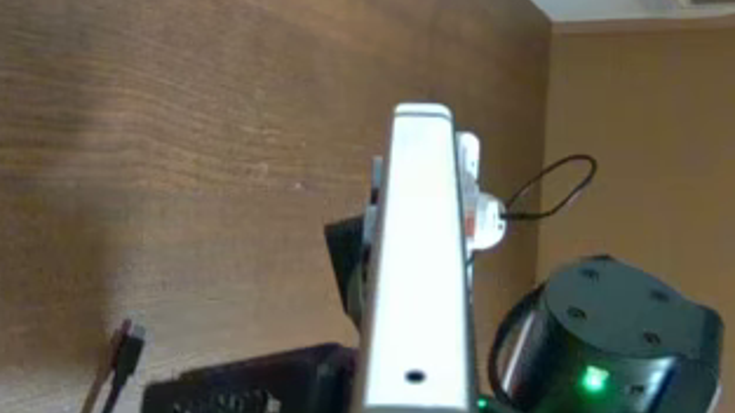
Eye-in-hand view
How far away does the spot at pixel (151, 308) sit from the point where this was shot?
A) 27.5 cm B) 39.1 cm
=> B
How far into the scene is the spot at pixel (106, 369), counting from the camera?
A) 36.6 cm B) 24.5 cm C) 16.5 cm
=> A
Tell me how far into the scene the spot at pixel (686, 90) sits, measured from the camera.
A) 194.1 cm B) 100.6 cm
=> B
